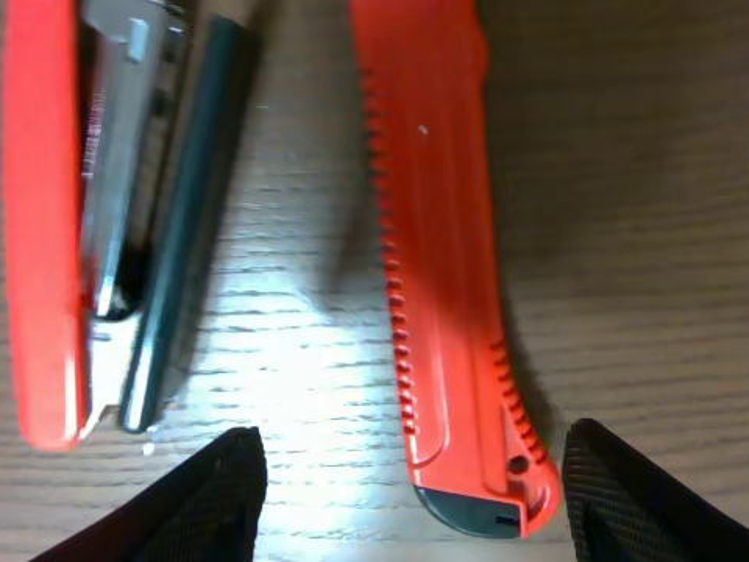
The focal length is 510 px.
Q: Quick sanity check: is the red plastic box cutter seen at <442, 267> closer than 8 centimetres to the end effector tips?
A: Yes.
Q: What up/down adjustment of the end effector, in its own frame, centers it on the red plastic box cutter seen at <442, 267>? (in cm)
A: Up by 2.8 centimetres.
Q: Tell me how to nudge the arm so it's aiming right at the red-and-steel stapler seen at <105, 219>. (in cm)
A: Left by 6.2 centimetres, up by 4.0 centimetres.
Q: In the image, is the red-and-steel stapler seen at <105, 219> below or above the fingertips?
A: Above.
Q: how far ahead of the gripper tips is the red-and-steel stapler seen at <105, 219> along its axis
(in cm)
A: 2.5 centimetres.
